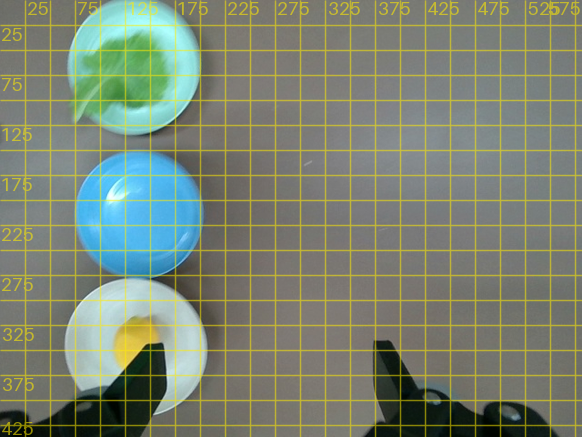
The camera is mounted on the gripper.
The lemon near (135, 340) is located 447 millimetres from the end effector's fingertips.
